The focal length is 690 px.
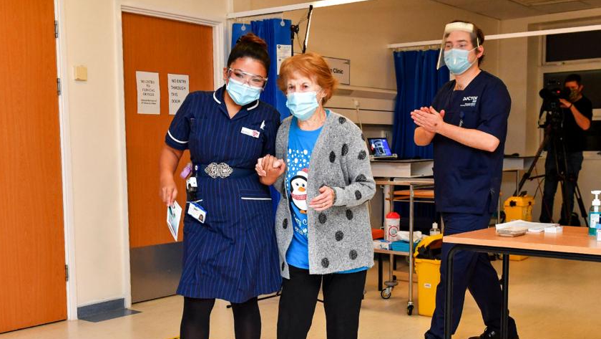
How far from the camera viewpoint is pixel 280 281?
8.02ft

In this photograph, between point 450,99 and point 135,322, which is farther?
point 135,322

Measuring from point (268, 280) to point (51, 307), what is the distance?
220 centimetres

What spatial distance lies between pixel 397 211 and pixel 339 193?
4245 millimetres

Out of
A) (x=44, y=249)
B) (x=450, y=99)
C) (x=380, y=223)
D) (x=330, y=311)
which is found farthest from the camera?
(x=380, y=223)

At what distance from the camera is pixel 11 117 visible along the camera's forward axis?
392 cm

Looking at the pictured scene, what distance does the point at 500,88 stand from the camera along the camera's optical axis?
3.07m

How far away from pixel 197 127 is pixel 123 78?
2.21 m

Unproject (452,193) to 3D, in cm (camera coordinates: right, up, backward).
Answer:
(68, -11, -309)

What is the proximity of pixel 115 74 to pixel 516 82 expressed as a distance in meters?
5.42

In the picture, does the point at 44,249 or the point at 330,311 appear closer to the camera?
the point at 330,311

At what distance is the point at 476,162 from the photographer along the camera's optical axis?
3.06 metres

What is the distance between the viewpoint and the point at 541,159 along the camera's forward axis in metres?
8.21

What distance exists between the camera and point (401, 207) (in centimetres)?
633

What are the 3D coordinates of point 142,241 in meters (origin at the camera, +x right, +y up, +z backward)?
(-1.07, -0.48, -4.68)

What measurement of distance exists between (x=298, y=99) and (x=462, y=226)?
1.17 metres

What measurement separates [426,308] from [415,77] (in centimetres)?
292

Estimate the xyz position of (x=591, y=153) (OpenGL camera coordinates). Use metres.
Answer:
(3.39, 0.18, -7.96)

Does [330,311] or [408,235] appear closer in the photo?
[330,311]

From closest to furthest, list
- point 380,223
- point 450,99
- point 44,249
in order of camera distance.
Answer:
point 450,99 < point 44,249 < point 380,223

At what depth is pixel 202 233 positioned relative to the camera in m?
2.41

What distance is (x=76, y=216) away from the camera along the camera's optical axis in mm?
4223

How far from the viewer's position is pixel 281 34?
464 cm
